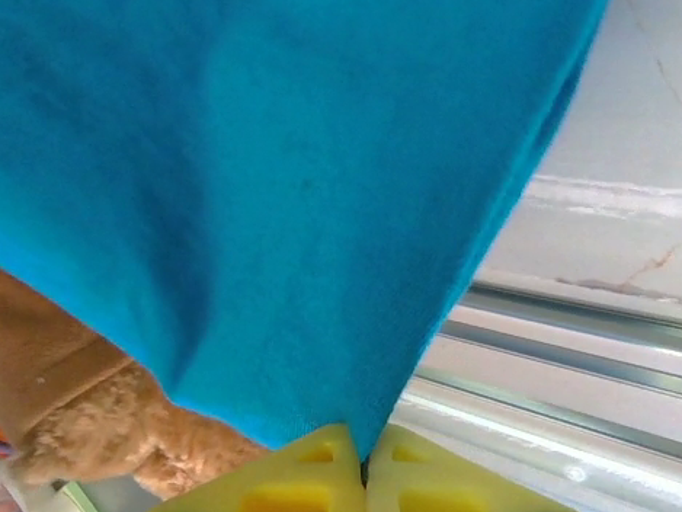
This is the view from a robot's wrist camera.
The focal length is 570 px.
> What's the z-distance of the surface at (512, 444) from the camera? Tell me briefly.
Roughly 25.7 cm from the viewpoint.
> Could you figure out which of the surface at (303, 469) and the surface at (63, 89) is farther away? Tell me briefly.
Probably the surface at (63, 89).
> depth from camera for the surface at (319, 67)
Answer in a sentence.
It's 17.1 cm away.
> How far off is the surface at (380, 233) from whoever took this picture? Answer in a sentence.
It's 15.9 cm away.
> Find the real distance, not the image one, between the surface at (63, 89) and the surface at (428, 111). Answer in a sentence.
That's roughly 11.3 cm.
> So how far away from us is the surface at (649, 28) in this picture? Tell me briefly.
Roughly 16.0 cm from the viewpoint.
